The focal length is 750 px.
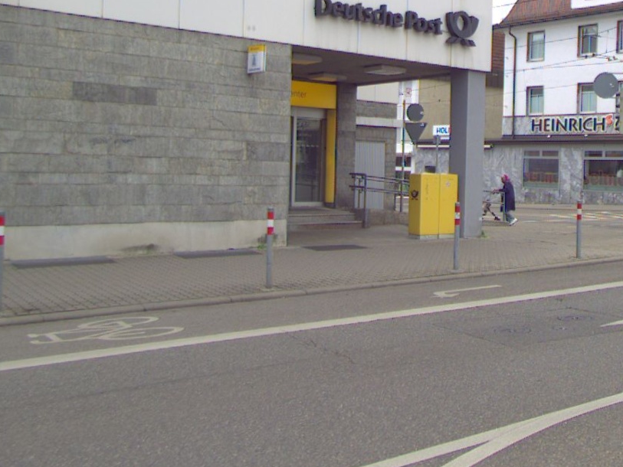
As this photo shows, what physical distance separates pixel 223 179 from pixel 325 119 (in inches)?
290

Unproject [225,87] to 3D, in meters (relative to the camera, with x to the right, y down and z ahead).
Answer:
(-1.39, -2.31, 12.44)

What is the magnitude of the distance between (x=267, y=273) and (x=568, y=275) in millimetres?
4372

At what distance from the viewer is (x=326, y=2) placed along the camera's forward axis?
13.1m

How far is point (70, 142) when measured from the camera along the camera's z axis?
1124cm

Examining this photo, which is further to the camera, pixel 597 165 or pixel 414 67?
pixel 597 165

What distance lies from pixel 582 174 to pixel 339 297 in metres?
33.0

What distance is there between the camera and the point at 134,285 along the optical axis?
9215 millimetres

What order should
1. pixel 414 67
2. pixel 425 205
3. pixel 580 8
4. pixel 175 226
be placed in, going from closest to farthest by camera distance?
pixel 175 226 → pixel 425 205 → pixel 414 67 → pixel 580 8

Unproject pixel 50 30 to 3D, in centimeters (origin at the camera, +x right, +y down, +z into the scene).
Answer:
(-369, -280, 1100)

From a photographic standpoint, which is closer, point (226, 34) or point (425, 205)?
point (226, 34)

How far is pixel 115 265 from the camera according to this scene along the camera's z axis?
35.2 ft

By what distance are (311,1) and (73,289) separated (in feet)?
22.3

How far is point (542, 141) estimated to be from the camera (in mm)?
40264

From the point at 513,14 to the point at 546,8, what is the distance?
2.32 meters

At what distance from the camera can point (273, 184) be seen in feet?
42.9

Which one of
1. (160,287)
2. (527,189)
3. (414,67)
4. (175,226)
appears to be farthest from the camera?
(527,189)

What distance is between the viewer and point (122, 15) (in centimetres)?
1145

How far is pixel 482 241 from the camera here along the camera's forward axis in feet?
47.3

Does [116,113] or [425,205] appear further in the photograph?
[425,205]

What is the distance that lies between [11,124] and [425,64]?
8691 millimetres

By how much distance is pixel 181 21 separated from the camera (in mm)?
11921

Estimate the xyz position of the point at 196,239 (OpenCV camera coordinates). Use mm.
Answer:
(-1818, 70, 12462)
